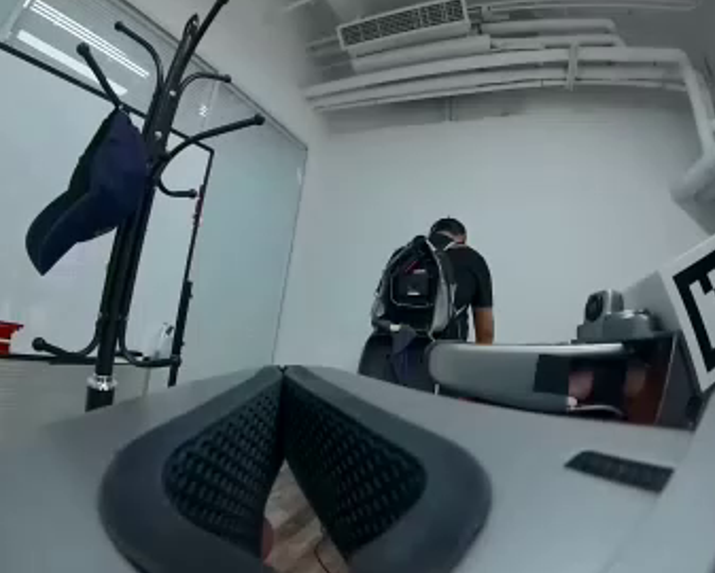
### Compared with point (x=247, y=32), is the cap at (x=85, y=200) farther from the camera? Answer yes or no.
No.

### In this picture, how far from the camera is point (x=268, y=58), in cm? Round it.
186 cm.

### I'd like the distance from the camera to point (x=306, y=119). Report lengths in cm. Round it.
238 cm.

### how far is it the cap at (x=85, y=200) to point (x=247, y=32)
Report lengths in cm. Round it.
208 cm.

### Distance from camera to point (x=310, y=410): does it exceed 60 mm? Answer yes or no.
Yes.

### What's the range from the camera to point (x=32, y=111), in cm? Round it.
52 cm.

